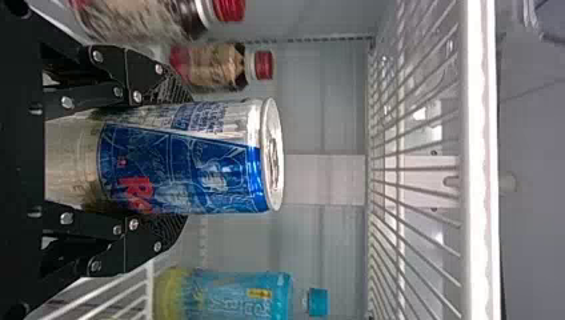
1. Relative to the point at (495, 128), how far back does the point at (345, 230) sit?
About 0.35 meters.
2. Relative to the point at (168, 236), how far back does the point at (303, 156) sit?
About 0.33 meters.
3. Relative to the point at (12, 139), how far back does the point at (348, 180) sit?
About 0.40 meters.
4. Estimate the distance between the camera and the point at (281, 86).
About 0.52 meters.
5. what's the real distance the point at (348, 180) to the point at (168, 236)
About 0.36 meters.
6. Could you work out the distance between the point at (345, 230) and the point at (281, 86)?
About 0.28 meters.
